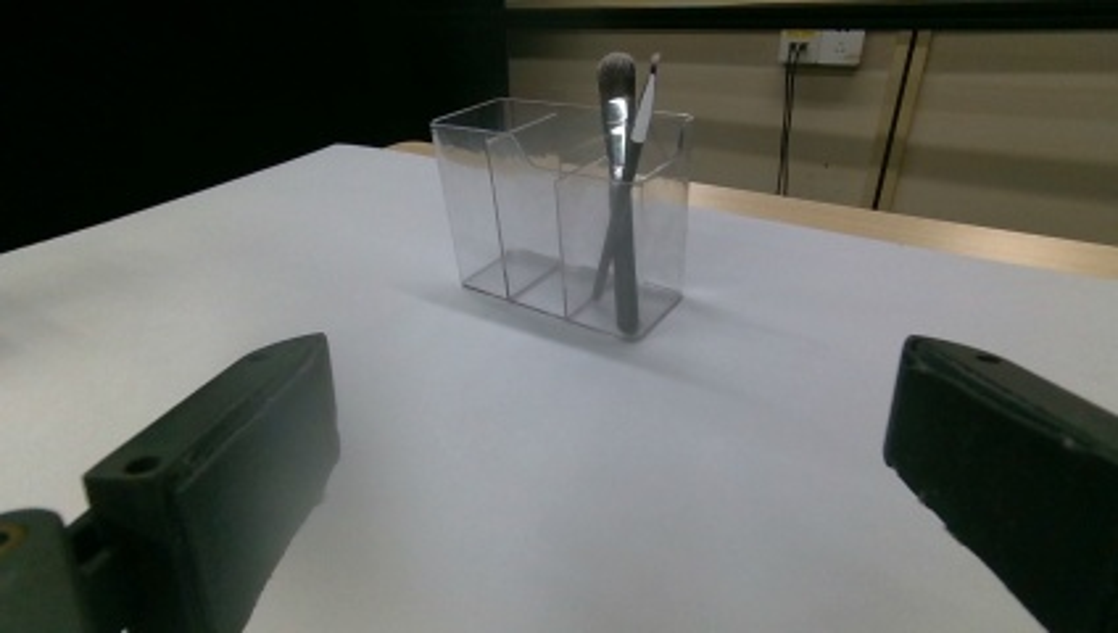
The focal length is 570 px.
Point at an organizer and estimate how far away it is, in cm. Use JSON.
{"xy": [528, 209], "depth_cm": 28.8}
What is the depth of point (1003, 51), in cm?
110.9
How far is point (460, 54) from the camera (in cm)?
125.7
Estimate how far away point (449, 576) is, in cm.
18.9
